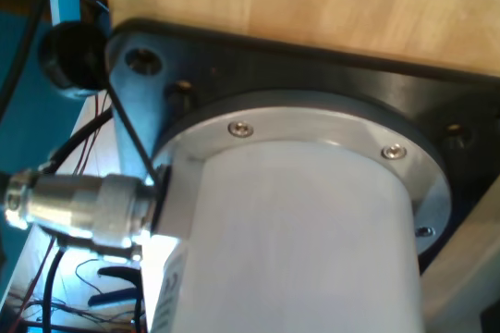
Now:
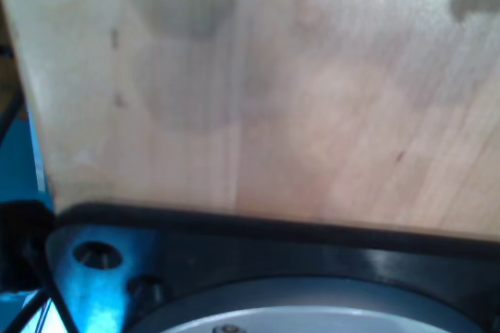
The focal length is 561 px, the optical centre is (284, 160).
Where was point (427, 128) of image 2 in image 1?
out of view
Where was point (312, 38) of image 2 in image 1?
out of view
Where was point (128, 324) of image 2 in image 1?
[164, 126]
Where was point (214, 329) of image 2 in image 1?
[229, 126]
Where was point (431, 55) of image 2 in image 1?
out of view
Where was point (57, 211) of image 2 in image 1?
[114, 24]
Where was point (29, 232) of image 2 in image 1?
[90, 44]
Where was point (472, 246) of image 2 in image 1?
[428, 70]
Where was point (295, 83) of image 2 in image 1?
out of view
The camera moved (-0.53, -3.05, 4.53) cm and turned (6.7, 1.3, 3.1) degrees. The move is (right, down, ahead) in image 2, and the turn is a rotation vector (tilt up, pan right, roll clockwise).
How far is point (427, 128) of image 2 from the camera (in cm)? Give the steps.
In image 1: out of view, so can't triangulate
Depth by eye ≈ 11.4 cm
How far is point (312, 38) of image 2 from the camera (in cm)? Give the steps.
In image 1: out of view, so can't triangulate
Depth by eye ≈ 10.0 cm
